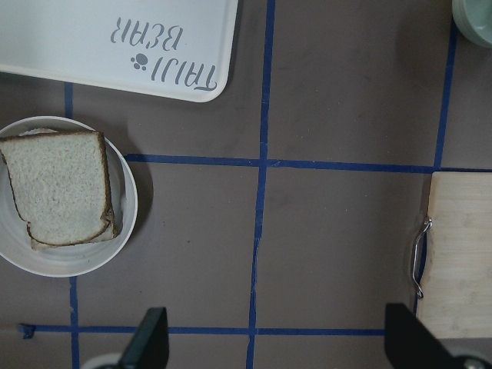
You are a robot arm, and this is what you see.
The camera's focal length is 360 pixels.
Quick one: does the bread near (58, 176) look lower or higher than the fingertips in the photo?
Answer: In the photo, the bread near (58, 176) appears higher than the fingertips.
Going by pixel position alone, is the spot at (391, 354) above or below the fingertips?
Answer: In the image, the spot at (391, 354) is below the fingertips.
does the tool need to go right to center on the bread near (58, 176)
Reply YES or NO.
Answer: NO
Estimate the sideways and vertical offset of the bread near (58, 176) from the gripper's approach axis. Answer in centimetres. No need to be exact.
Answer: Shift 24cm left and 4cm up.
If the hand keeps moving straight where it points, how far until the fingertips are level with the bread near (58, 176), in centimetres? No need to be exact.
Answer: About 27cm, forward only.
